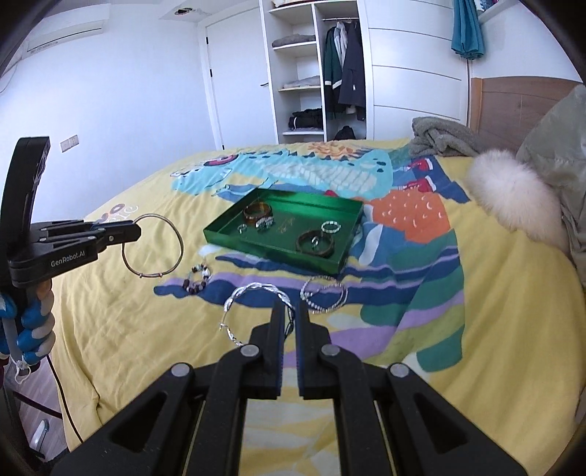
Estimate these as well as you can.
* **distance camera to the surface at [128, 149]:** 60.5 inches
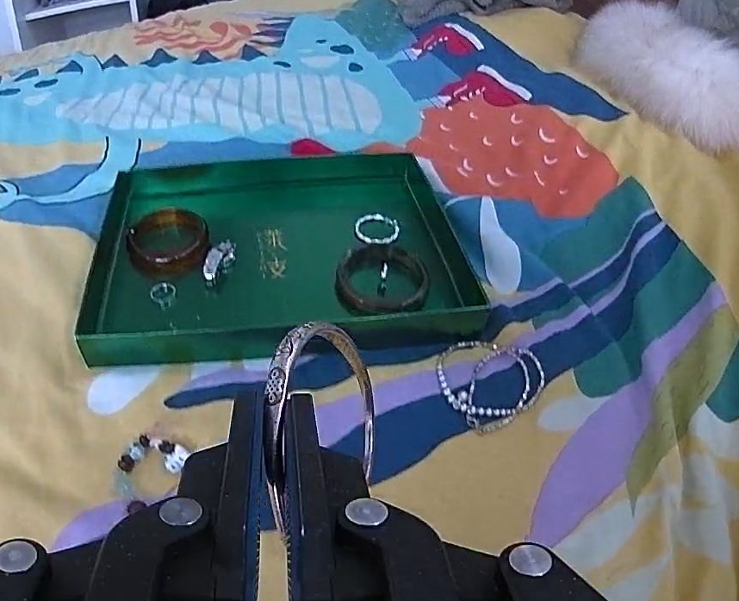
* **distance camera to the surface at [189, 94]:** 25.9 inches
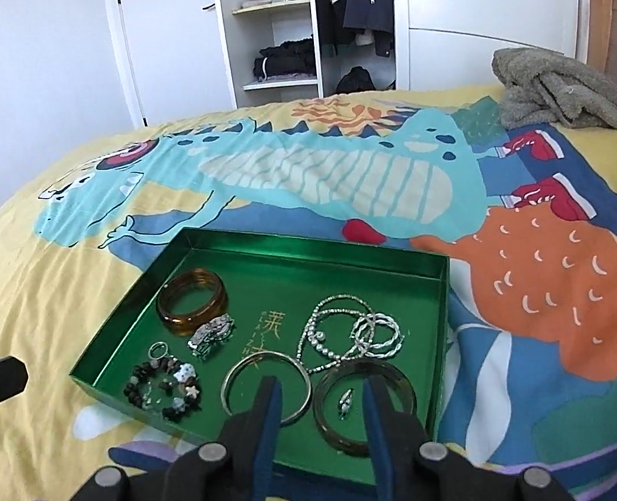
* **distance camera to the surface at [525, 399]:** 7.8 inches
